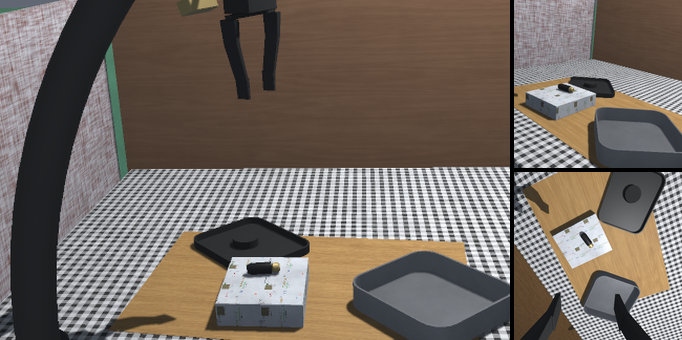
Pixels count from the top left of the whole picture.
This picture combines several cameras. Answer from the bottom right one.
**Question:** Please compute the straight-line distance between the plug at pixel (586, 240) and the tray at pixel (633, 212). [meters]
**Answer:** 0.192 m

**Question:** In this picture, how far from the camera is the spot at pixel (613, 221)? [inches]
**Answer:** 18.1 in

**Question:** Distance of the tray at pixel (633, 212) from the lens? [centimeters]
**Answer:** 45.1 cm

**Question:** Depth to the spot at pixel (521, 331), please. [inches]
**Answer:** 66.0 in

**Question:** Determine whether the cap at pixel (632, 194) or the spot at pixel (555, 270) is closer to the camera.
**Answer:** the cap at pixel (632, 194)

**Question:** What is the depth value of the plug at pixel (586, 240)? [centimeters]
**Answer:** 41.8 cm

